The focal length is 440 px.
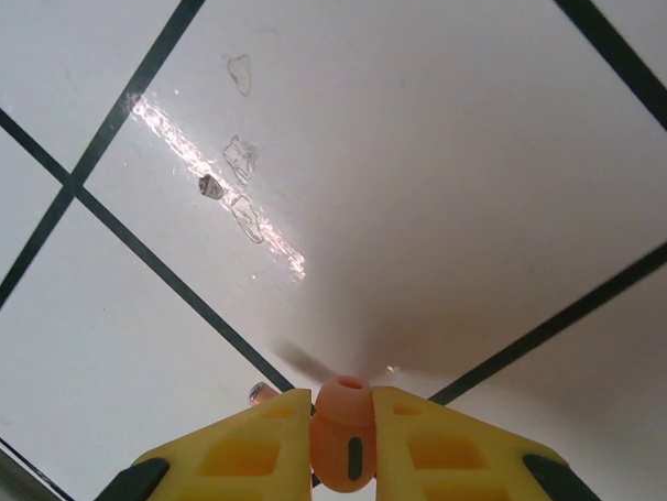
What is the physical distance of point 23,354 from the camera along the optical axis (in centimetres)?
13.0

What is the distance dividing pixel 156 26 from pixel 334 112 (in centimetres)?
4.1

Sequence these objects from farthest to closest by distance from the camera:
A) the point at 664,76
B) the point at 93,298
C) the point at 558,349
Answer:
the point at 93,298 → the point at 558,349 → the point at 664,76

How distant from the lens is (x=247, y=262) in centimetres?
10.3

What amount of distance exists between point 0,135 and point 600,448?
16.2 cm

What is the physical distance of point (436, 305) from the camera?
0.317 feet

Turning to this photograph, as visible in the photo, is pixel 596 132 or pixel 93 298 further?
pixel 93 298

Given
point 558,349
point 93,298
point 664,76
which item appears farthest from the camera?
point 93,298

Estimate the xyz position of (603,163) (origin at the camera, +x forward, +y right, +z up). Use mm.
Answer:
(80, 50, 16)

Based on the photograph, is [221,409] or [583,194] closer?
[583,194]

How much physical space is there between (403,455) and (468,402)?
4.7cm

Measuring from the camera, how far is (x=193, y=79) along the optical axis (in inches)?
3.58

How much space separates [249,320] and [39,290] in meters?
0.063

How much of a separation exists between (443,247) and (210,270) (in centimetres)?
5.5

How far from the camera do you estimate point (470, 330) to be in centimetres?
9.7

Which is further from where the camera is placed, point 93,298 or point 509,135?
point 93,298

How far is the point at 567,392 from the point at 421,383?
0.033 metres

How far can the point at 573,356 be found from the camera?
9.4 centimetres

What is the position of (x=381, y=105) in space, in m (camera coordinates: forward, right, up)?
(0.085, 0.009, 0.028)

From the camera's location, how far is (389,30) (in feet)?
0.263

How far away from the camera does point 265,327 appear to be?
108mm

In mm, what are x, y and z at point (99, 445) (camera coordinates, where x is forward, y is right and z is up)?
(137, -75, -62)

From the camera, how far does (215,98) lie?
0.299 feet
